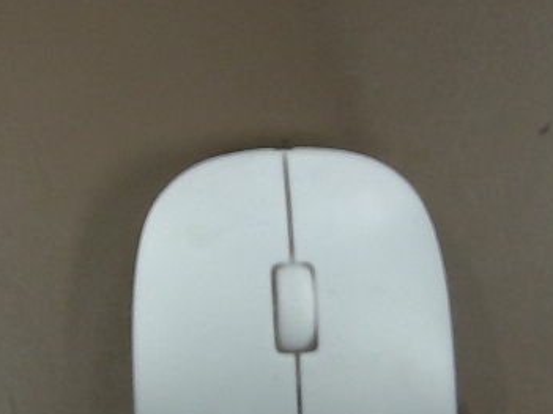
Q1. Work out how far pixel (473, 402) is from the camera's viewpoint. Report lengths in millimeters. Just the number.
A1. 158

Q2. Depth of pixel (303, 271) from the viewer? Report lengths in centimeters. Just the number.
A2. 13.5

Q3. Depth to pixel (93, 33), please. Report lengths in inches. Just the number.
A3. 5.5

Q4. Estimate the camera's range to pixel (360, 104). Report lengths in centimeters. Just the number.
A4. 14.6

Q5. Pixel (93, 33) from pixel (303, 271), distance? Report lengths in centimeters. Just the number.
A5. 6.0

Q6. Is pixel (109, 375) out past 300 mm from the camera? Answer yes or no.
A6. no

